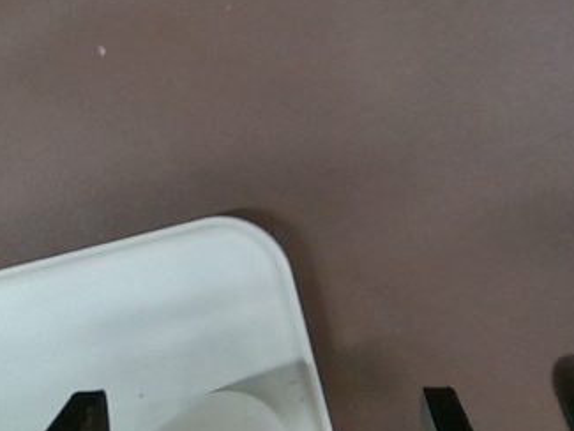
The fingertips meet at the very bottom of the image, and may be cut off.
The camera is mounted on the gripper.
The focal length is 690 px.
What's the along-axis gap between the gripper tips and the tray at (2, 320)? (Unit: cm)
16.4
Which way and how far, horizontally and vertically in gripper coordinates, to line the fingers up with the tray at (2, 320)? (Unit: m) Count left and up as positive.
[+0.136, -0.036]
